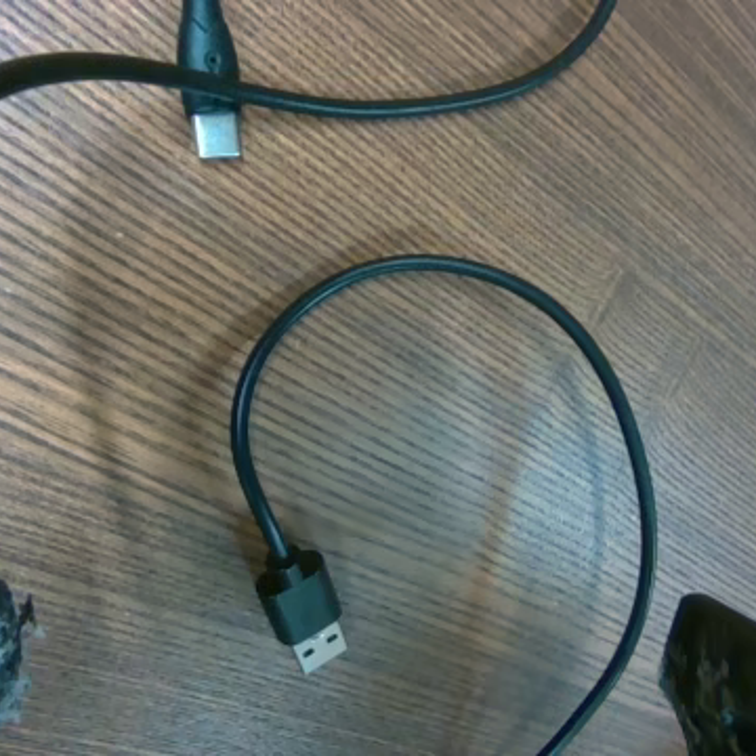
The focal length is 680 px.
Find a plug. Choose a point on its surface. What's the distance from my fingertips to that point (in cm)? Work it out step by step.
Where the fingertips would meet: pixel (345, 621), depth ≈ 9.5 cm
Plug: pixel (297, 591), depth ≈ 14.2 cm
Ahead = object depth - fingertip depth = 14.2 - 9.5 = 4.7 cm
Right of the fingertips ≈ -1.0 cm
Down from the fingertips ≈ 1.0 cm
Total distance = √(ahead² + right² + down²) = √(4.7² + (-1.0)² + 1.0²) = 4.9 cm
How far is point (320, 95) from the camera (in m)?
0.133
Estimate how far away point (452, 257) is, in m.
0.151
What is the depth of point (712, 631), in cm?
8.5
